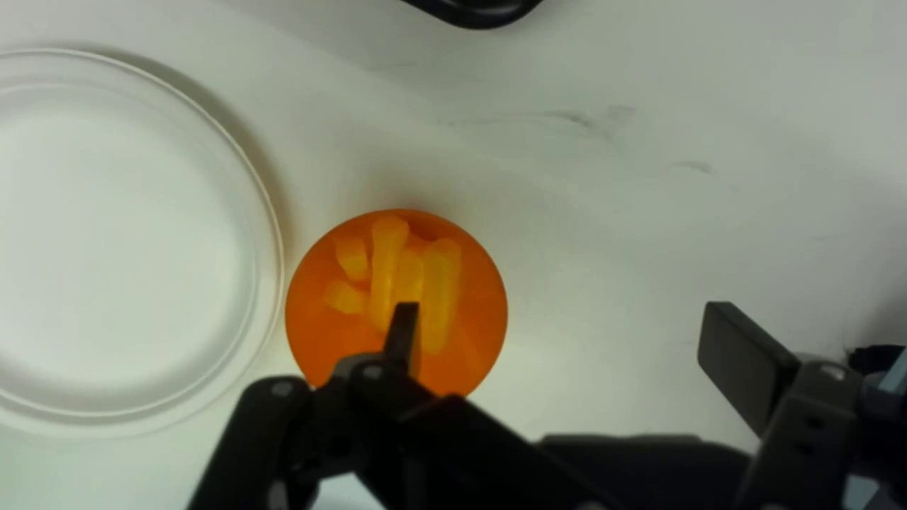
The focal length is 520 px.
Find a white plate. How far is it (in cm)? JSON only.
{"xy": [107, 234], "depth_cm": 24.3}
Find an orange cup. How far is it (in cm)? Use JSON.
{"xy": [482, 304], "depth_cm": 20.5}
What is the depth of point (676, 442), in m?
0.096
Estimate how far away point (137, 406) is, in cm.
25.8
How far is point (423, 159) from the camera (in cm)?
25.1
